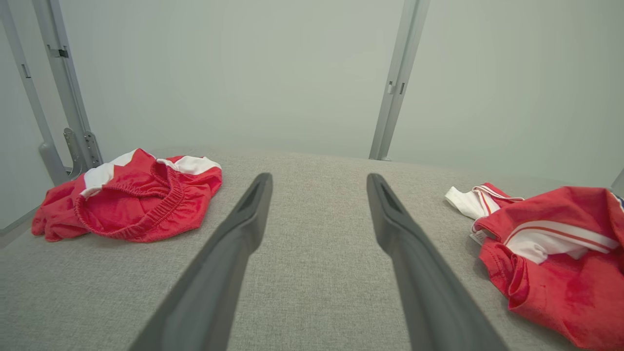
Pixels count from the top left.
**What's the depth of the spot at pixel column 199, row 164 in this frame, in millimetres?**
359

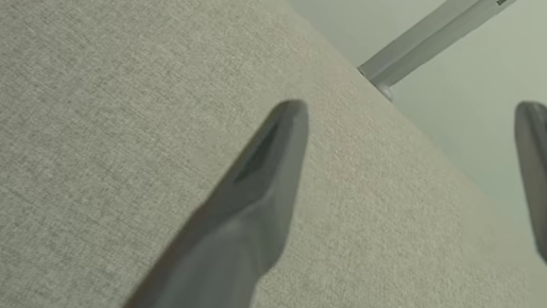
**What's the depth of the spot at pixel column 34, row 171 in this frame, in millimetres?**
217

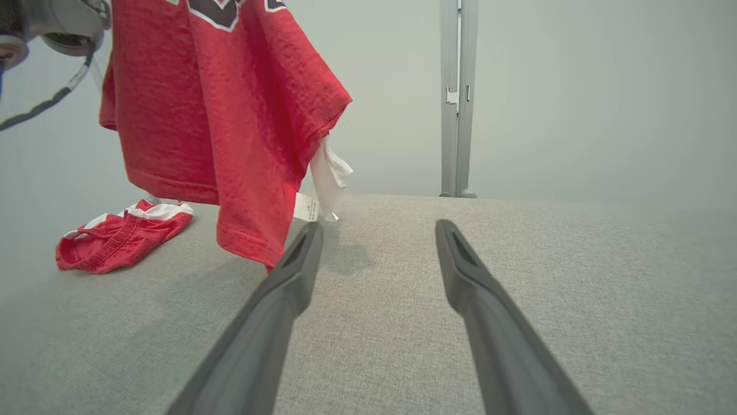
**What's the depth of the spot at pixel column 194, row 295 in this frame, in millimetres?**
316

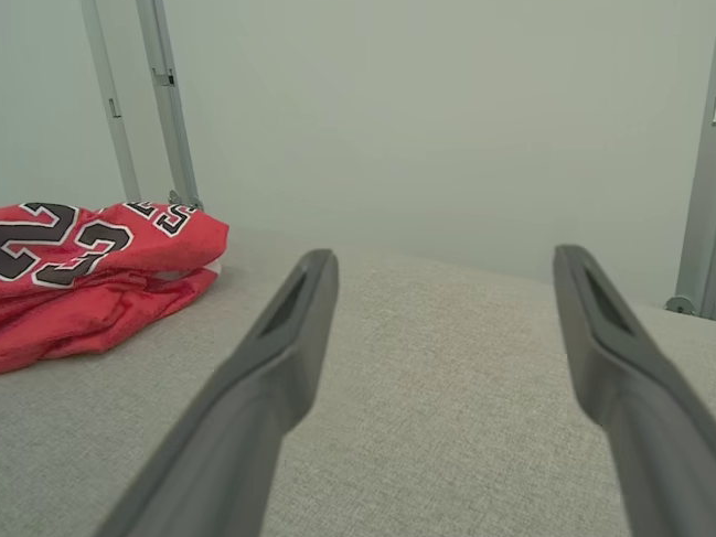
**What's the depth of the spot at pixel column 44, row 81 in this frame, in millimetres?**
958

